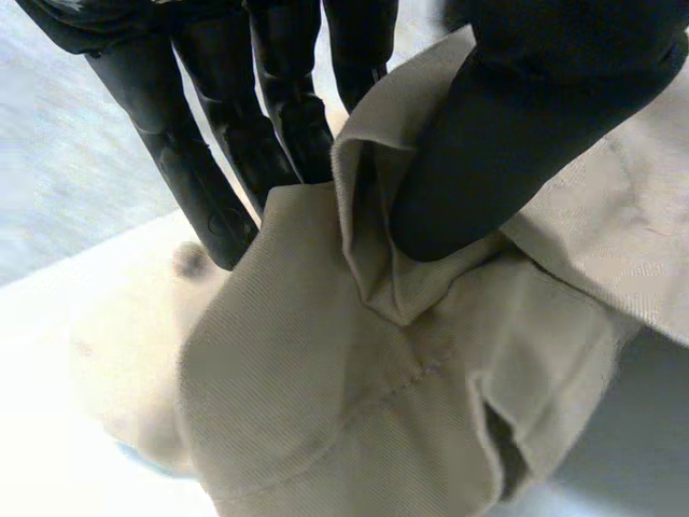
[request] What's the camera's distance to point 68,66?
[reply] 0.577 metres
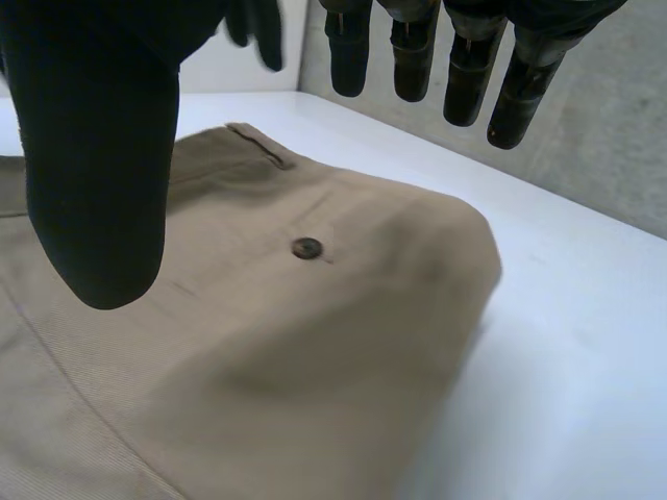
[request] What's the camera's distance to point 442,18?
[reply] 0.705 metres
